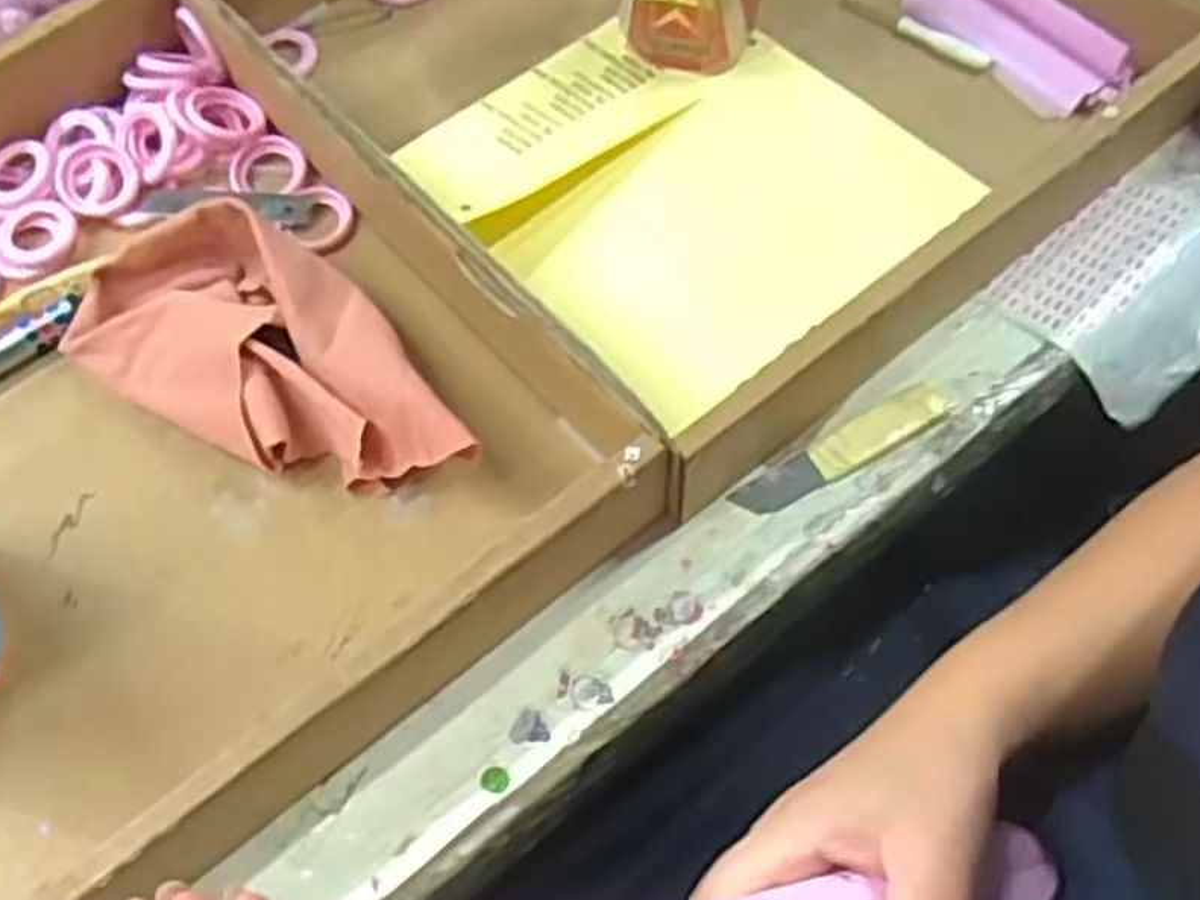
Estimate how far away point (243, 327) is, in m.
0.467
